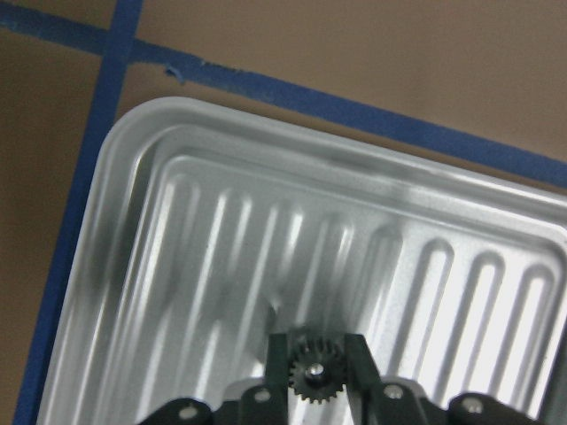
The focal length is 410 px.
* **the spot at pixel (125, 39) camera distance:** 15.8 centimeters.
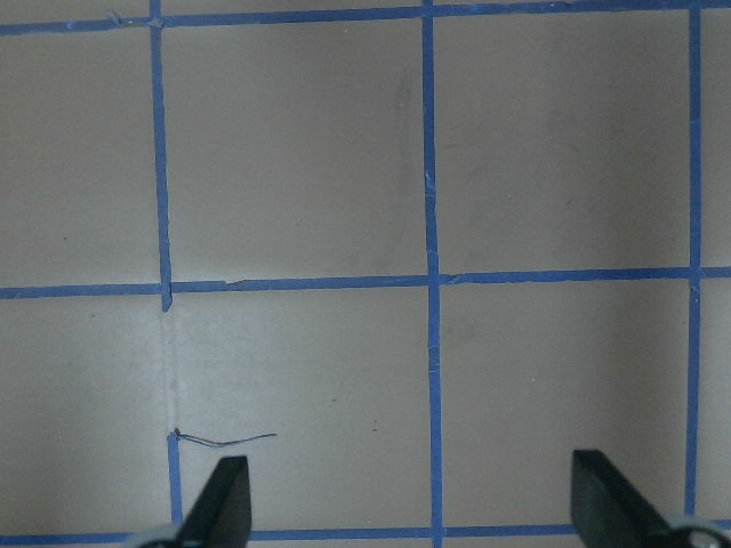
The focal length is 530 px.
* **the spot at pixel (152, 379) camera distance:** 49.8 centimeters.
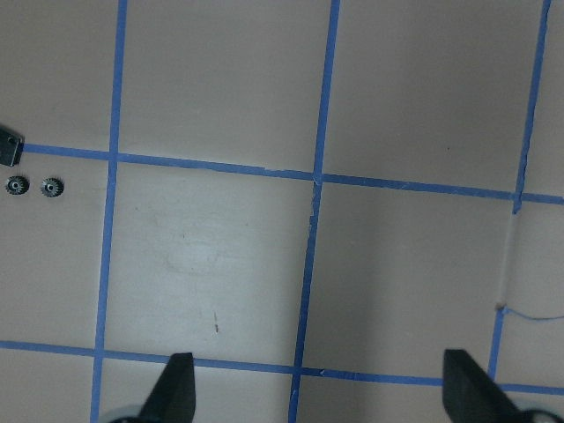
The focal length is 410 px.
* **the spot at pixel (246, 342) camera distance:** 49.9 centimeters.
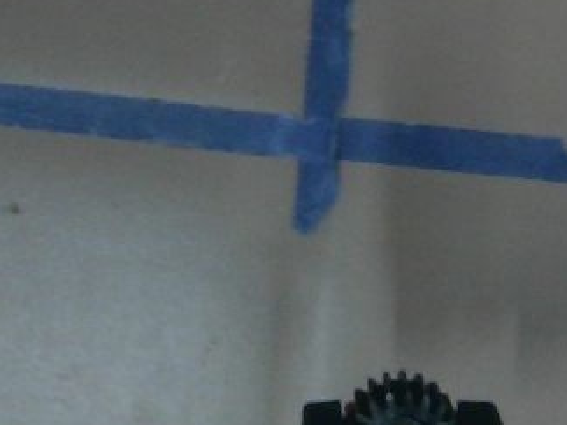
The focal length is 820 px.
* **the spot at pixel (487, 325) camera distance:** 19.0 centimeters.
